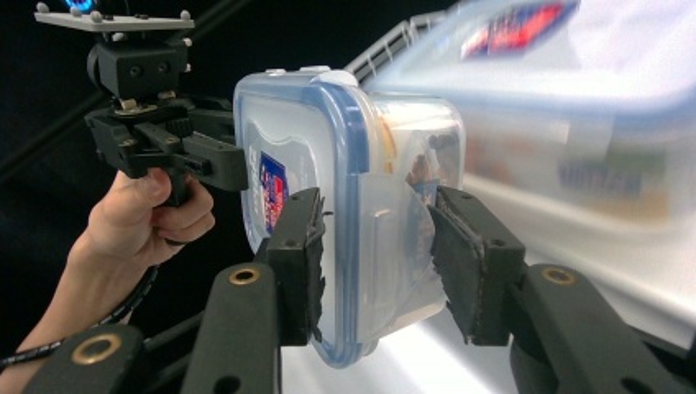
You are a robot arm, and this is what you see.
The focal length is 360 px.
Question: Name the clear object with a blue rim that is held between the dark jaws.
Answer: It is a clear plastic storage container with a lid.

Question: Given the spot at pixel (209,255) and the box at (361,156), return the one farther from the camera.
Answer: The spot at pixel (209,255)

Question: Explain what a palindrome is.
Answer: A palindrome is a word or phrase that reads the same forwards and backwards, such as "level".

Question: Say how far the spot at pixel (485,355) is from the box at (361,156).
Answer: About 33.2 centimetres

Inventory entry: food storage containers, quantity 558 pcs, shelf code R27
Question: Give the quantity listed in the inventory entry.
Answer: 558 pcs

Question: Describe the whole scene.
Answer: A dark gripper in the foreground holds a clear plastic container with a blue-edged lid, while a hand on the left holds another black gripper device next to it. A larger, blurry clear container with a red label is on the right. The background is mostly black, with a bright white surface below.

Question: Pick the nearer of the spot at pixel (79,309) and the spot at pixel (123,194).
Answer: The spot at pixel (123,194)

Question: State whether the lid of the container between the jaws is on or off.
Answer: The lid is on the container.

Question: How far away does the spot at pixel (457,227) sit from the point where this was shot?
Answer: About 8.5 centimetres

